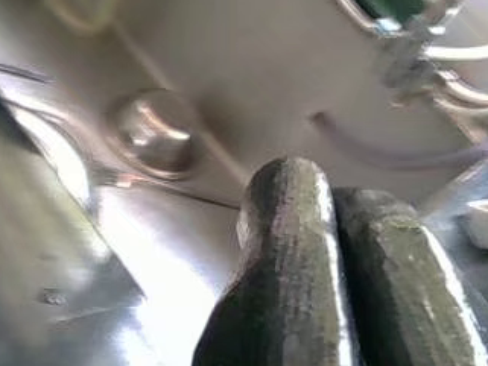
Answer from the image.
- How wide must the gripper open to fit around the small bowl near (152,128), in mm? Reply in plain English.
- The true width of the small bowl near (152,128) is 100 mm.
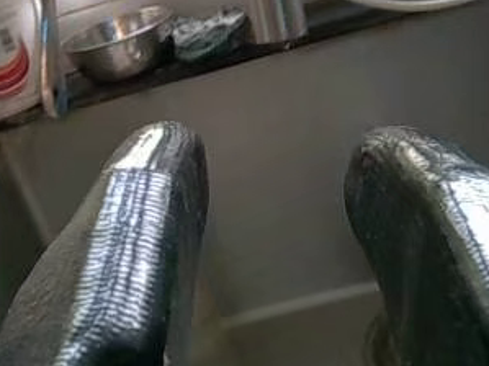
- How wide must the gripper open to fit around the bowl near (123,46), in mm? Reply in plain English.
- The true width of the bowl near (123,46) is 73 mm.
